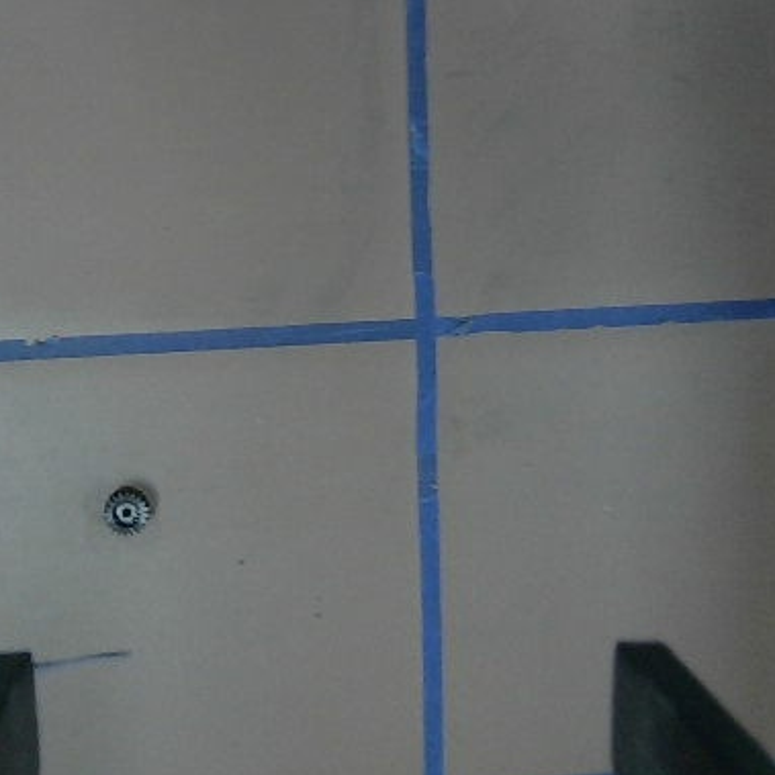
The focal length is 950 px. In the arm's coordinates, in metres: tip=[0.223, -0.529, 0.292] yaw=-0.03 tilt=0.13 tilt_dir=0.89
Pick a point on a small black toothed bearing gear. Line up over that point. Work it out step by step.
Small black toothed bearing gear: at (127, 510)
Spot straight below the gripper: (228, 439)
Offset right in the picture ≈ -0.049 m
Offset up in the picture ≈ -0.032 m
Picture right, in the arm's axes = (cos(yaw), sin(yaw)) = (cos(-0.03), sin(-0.03)) = (1.000, -0.030)
Picture up, in the arm's axes = (-sin(yaw), cos(yaw)) = (0.030, 1.000)
Move = offset right × picture right + offset up × picture up = -0.049 × (1.000, -0.030) + (-0.032) × (0.030, 1.000) = (-0.050, -0.031) m
Target = tip + move = (0.223, -0.529) + (-0.050, -0.031) = (0.173, -0.560) m
Distance to move = √((-0.050)² + (-0.031)²) = 0.059 m
Lined up before moving (within 0.02 m)? 0.059 ≥ 0.02, so no
